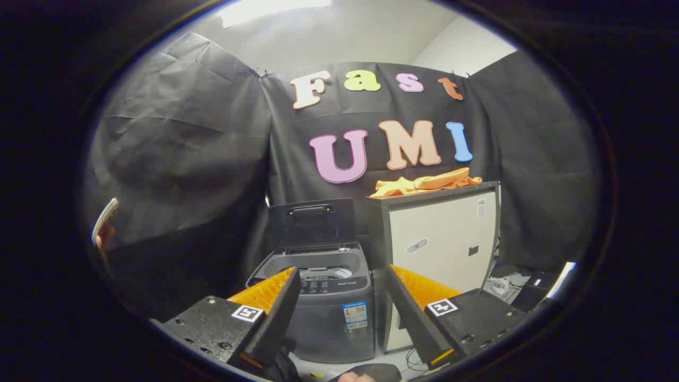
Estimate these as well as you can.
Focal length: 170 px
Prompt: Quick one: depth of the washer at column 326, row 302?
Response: 0.370 metres

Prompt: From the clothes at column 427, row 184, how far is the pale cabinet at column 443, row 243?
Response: 0.180 metres

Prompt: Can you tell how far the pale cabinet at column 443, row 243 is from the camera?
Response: 0.377 metres

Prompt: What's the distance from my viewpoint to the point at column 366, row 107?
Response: 0.838 metres

